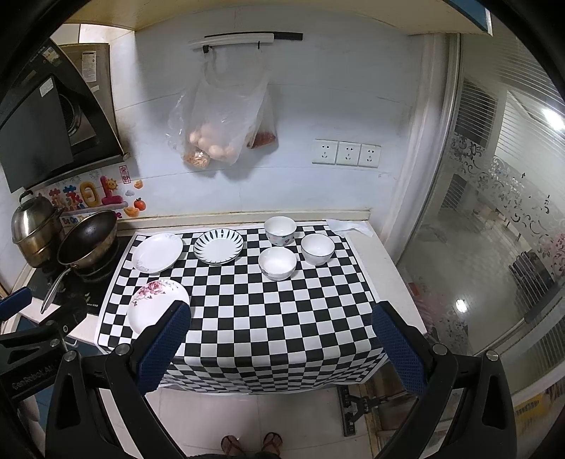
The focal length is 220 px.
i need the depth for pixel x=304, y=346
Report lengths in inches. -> 19.3 in
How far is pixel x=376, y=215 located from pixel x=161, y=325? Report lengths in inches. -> 36.8 in
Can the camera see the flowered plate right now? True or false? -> True
